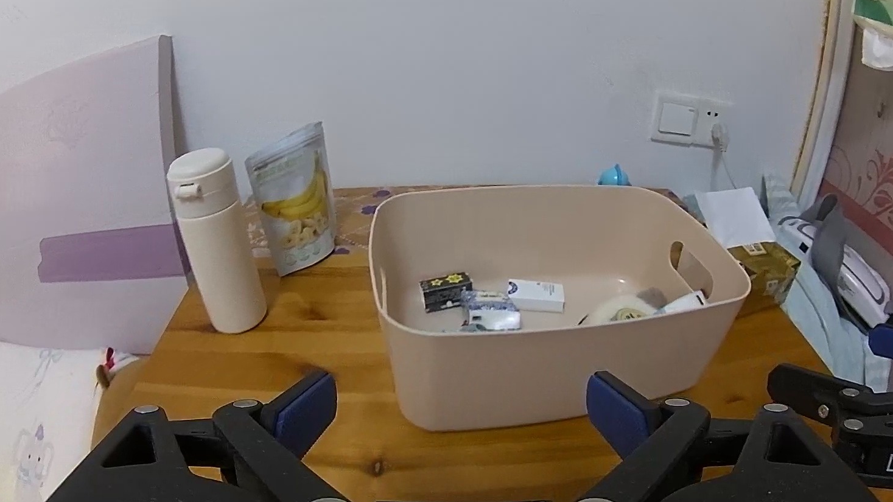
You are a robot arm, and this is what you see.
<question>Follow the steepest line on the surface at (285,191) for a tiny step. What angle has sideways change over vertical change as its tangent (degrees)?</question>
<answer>Around 10 deg.</answer>
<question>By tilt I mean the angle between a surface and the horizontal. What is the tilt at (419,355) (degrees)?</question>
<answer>Around 85 deg.</answer>
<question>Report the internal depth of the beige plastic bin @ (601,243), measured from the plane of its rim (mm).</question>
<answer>Around 115 millimeters.</answer>
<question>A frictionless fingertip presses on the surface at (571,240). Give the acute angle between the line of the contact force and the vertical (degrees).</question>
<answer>Around 84 deg.</answer>
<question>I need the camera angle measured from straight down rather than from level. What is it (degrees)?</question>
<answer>Around 58 deg.</answer>
